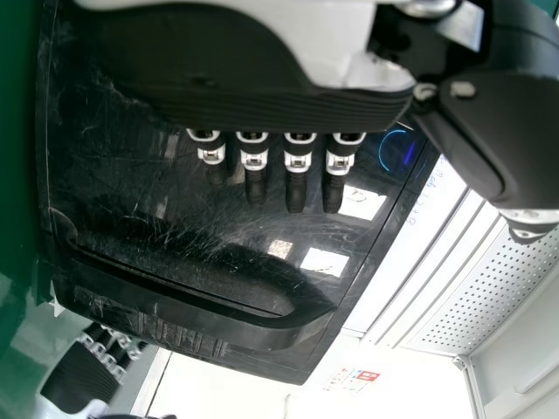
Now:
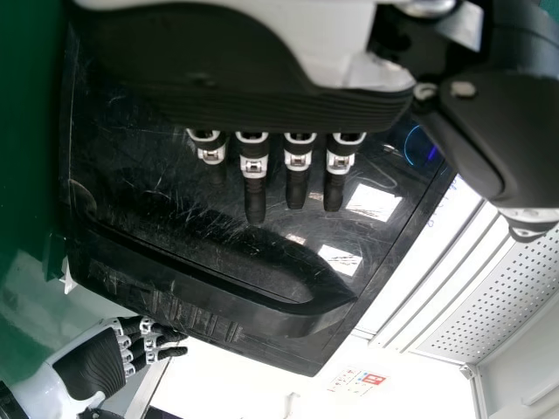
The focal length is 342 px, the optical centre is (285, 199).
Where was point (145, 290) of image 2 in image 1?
[130, 311]
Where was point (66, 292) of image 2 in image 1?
[56, 315]
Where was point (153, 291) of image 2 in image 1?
[138, 313]
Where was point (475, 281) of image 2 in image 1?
[461, 275]
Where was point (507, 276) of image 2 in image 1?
[493, 267]
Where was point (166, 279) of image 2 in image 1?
[149, 302]
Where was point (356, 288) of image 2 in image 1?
[335, 298]
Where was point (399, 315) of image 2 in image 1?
[388, 312]
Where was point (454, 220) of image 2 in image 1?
[436, 216]
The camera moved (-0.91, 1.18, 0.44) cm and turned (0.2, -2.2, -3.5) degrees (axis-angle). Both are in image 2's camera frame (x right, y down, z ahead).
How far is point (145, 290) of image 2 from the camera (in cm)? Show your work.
Same point in image 1: (130, 311)
Lens distortion: too large to triangulate
Depth by eye ~ 27.9 cm
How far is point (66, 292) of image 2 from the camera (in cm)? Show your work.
Same point in image 1: (56, 315)
Lens distortion: too large to triangulate
Depth by eye ~ 33.6 cm
